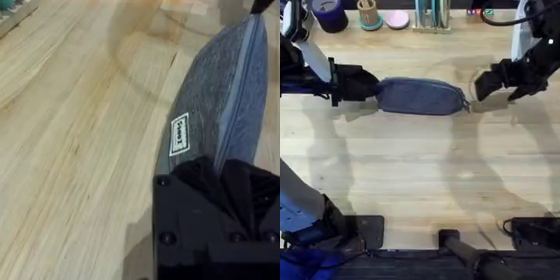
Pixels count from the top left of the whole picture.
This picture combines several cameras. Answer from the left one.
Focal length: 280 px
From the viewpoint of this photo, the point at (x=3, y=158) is 25.5cm away.
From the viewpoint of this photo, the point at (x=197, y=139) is 20.1cm away.
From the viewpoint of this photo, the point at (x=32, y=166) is 25.4cm away.
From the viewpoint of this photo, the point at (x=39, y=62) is 32.8cm away.
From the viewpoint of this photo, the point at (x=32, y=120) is 28.2cm away.
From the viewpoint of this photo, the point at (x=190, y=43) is 38.1cm away.
